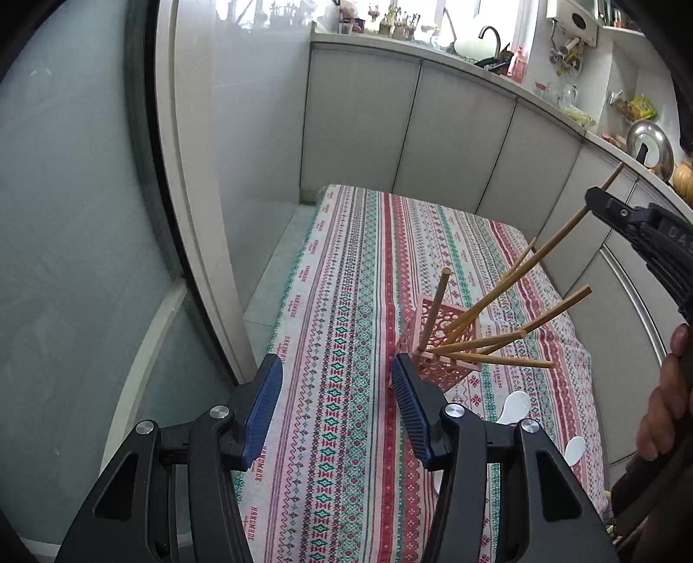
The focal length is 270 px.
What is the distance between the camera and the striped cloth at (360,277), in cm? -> 44.2 centimeters
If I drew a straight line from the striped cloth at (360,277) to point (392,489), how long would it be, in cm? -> 32.2 centimeters
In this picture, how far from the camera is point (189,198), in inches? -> 7.3 inches
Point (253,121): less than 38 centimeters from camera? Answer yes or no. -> no
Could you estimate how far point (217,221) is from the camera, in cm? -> 24.8 centimeters
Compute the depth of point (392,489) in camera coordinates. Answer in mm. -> 226 millimeters
